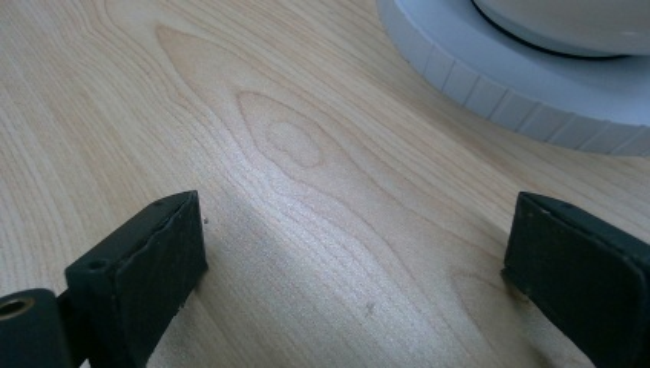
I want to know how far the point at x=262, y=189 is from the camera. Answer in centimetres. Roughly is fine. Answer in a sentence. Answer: Along the camera's viewing axis, the point at x=262, y=189 is 11 centimetres out.
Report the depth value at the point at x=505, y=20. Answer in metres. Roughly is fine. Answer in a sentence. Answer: The point at x=505, y=20 sits 0.11 metres from the camera.
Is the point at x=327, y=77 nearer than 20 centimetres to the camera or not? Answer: Yes.
